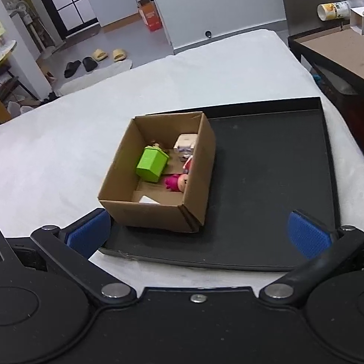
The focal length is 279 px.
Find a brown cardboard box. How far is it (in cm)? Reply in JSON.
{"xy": [152, 215], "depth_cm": 41.7}
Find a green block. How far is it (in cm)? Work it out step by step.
Position in the image: (151, 163)
Edges: (145, 181), (159, 147)
Span in pixels = sqrt((159 - 145)**2 + (181 - 147)**2) = 37 px
True span ~ 7.2 cm
Depth = focal length * true span / span in pixels = 279 * 7.2 / 37 = 54.3 cm
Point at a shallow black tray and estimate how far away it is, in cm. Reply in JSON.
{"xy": [268, 182], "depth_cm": 48.3}
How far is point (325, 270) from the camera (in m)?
0.064
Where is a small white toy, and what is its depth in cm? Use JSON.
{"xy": [185, 143], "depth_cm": 53.1}
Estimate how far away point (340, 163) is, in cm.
45.3
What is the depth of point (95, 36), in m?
2.846
